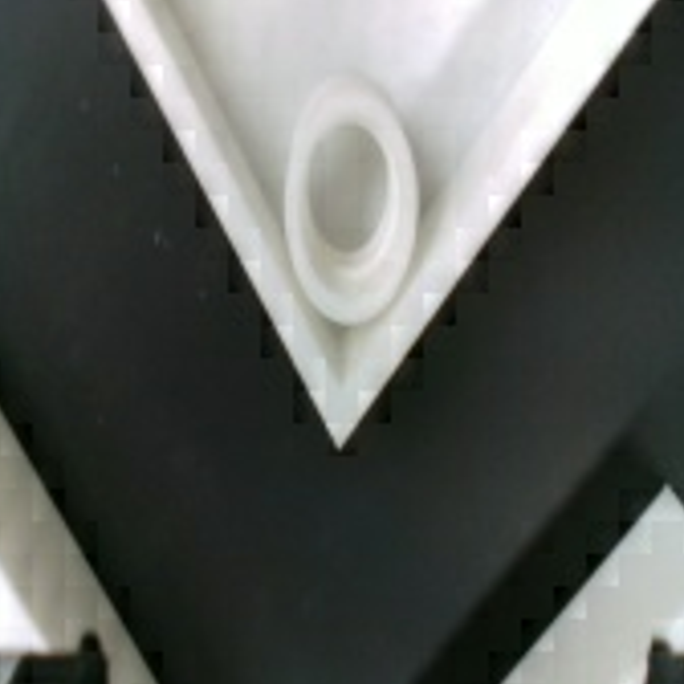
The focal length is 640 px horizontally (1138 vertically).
The surface at (319, 270) or the surface at (392, 563): which one is nearer the camera?
The surface at (319, 270)

What's the distance to the surface at (91, 567) from the camera position, in centimeters?
~19.7 cm

How long would a straight line from the surface at (681, 307) to the round socket located at (352, 197) be, in centimeters?
~10.2 cm

What distance separates the surface at (209, 87) from the surface at (392, 563), in centimeters?
~9.9 cm

Who is nearer to the camera, the surface at (209, 87) or the surface at (303, 669)?
The surface at (209, 87)

Where along the depth axis is the round socket located at (352, 197), counting from the camera, in centimeters?
~18.4 cm

Estimate the camera's range to the surface at (649, 67). In centimeters, please.
~18.4 cm

How far are the surface at (649, 67) and the surface at (91, 567) from each other, in centimeters?
~18.4 cm

